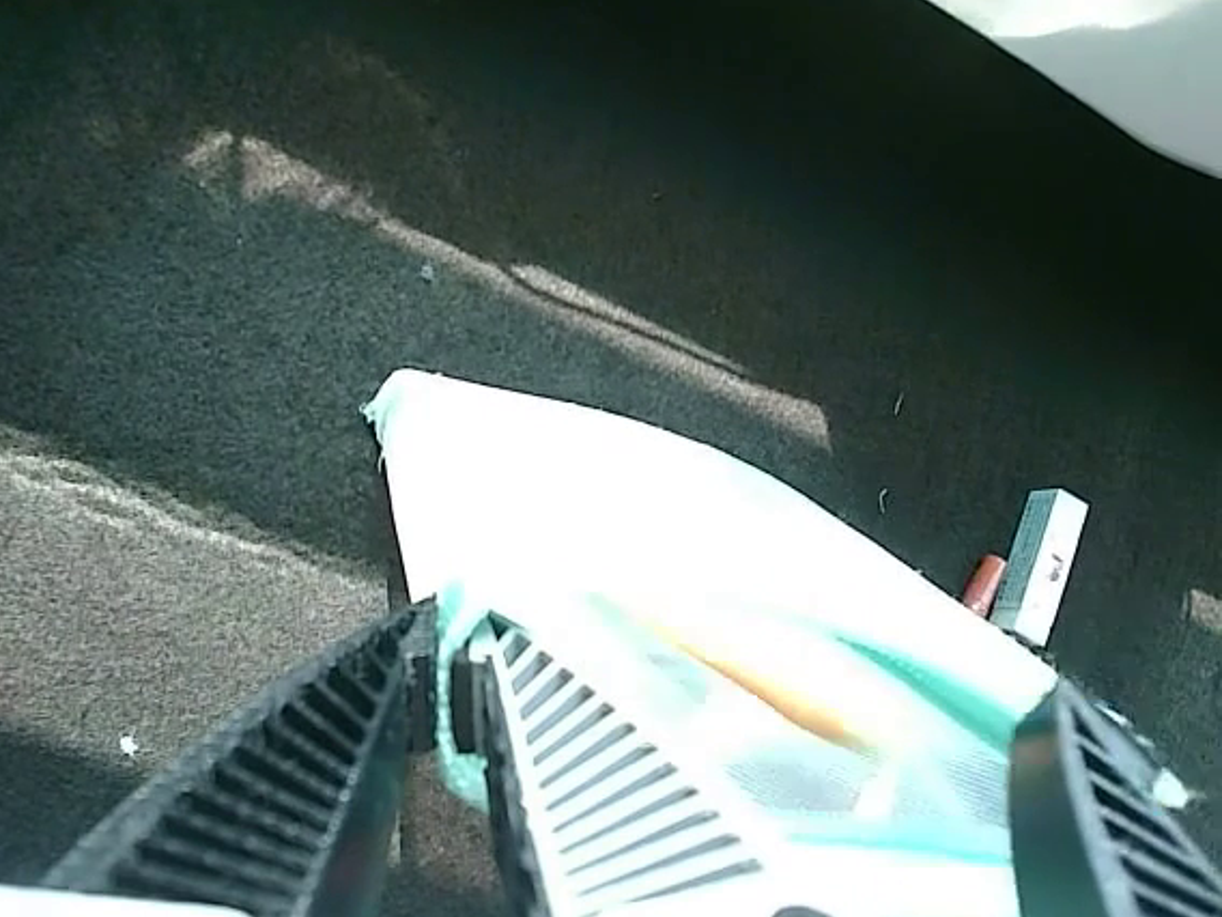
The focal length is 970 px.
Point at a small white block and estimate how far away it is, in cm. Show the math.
Location: (1044, 560)
Edges: (1010, 556), (1067, 575)
Apparent size = √((1067 − 1010)² + (575 − 556)²) = 60 px
True size ≈ 2.2 cm
Depth = focal length × true size / apparent size = 970 × 2.2 / 60 = 35.6 cm
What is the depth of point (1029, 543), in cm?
35.8
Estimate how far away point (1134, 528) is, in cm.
37.0
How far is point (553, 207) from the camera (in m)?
0.331
